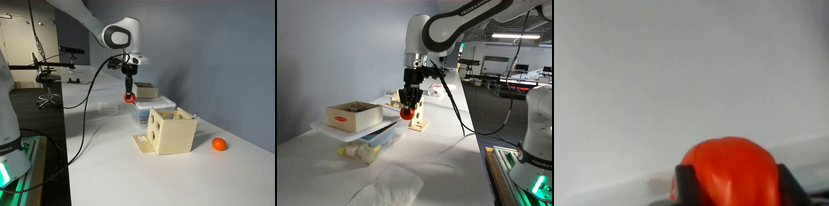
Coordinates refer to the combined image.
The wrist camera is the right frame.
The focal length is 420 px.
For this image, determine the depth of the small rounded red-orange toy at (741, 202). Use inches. I'd estimate 5.6 inches.
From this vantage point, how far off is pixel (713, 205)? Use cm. Maybe 14.4 centimeters.
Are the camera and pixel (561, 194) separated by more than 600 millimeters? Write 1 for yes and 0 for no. 0
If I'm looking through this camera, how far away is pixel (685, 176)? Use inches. It's roughly 6.0 inches from the lens.
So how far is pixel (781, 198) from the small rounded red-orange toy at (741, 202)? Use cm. ~1.5 centimeters
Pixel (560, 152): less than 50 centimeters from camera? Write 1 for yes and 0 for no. 1
